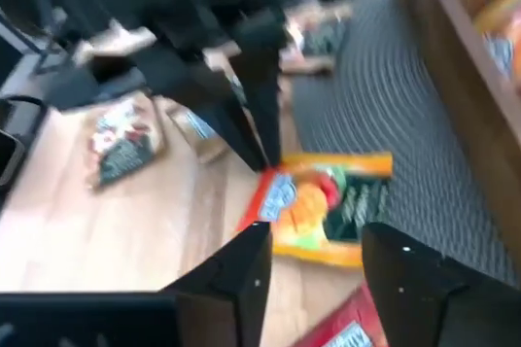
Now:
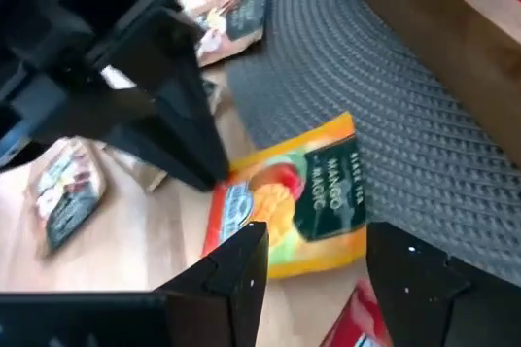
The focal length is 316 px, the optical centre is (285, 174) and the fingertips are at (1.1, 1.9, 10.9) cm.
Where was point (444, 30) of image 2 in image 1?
[483, 123]
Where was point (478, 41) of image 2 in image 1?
[504, 145]
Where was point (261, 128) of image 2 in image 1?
[311, 137]
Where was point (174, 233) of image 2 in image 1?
[217, 203]
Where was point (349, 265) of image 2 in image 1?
[357, 271]
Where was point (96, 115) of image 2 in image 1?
[196, 88]
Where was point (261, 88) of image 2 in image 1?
[320, 107]
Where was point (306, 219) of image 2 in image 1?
[332, 223]
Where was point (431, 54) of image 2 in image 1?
[465, 131]
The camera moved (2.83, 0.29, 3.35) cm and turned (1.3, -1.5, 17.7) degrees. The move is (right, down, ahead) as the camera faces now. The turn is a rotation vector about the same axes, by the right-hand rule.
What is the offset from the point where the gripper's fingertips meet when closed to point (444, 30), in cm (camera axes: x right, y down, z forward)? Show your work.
In image 1: (483, 123)
Lens distortion: small
Corrected for the turn = (483, 123) rotated by (-1.3, 1.5, -17.7) degrees = (469, 70)
Disparity in y = 70 − 30 = 40 px
Pixels from centre = 70 − 174 = -104 px
Depth = (focal length × move down − pixels from centre × move ahead) ÷ disparity = (316 × 0.29 − (-104) × 3.35) ÷ 40 = (91.64 − (-348.4)) ÷ 40 = 440.04 ÷ 40 = 11.0 cm
Right of the camera = (x − centre x) × depth ÷ focal length = (444 − 285) × 11.0 ÷ 316 = 5.5 cm
Down from the camera = (y − centre y) × depth ÷ focal length = (30 − 174) × 11.0 ÷ 316 = -5.0 cm
From the fingertips = (right, down, depth) − fingertips = (5.5, -5.0, 11.0) − (1.1, 1.9, 10.9) = (4.4, -6.9, 0.1) cm
Between the fingers? no
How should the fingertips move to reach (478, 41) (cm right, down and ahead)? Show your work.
In image 1: (504, 145)
Lens distortion: small
Corrected for the turn = (504, 145) rotated by (-1.3, 1.5, -17.7) degrees = (497, 84)
Disparity in y = 84 − 41 = 43 px
Pixels from centre = 84 − 174 = -90 px
Depth = (focal length × move down − pixels from centre × move ahead) ÷ disparity = (316 × 0.29 − (-90) × 3.35) ÷ 43 = (91.64 − (-301.5)) ÷ 43 = 393.14 ÷ 43 = 9.1 cm
Right of the camera = (x − centre x) × depth ÷ focal length = (478 − 285) × 9.1 ÷ 316 = 5.6 cm
Down from the camera = (y − centre y) × depth ÷ focal length = (41 − 174) × 9.1 ÷ 316 = -3.8 cm
From the fingertips = (right, down, depth) − fingertips = (5.6, -3.8, 9.1) − (1.1, 1.9, 10.9) = (4.5, -5.7, -1.8) cm
Between the fingers? no
